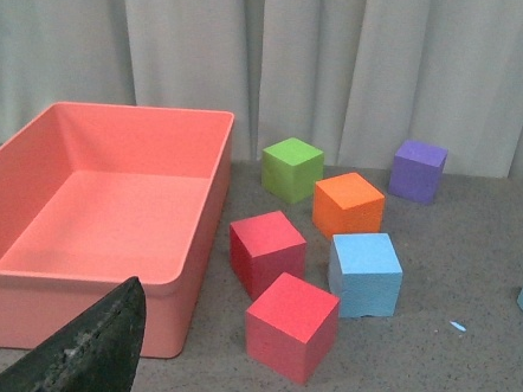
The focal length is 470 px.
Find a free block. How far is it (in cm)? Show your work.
Location: (291, 321)
Edge pixels: (268, 365), (313, 286)
Size in pixels = √((313 - 268)² + (365 - 286)²) = 91 px
Physical size ≈ 7.9 cm
Distance = focal length × physical size / size in pixels = 470 × 7.9 / 91 = 40.8 cm
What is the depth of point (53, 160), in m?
0.621
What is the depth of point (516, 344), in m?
0.458
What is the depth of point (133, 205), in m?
0.614
